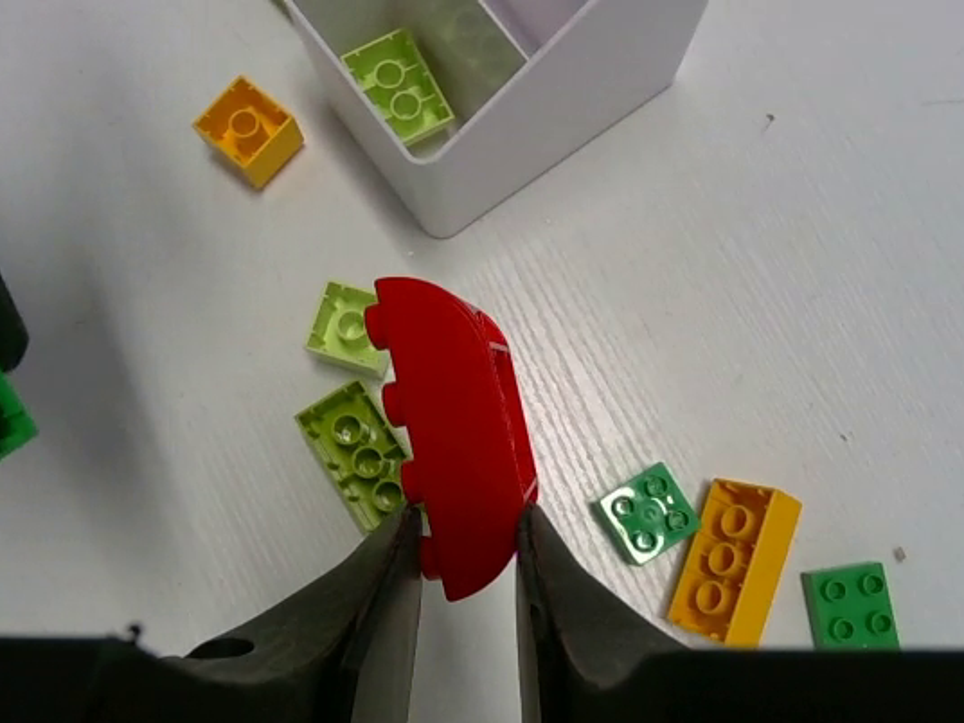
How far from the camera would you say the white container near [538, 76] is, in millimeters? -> 241 mm
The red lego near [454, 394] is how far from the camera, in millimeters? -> 134 mm
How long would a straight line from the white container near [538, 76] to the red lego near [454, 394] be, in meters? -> 0.160 m
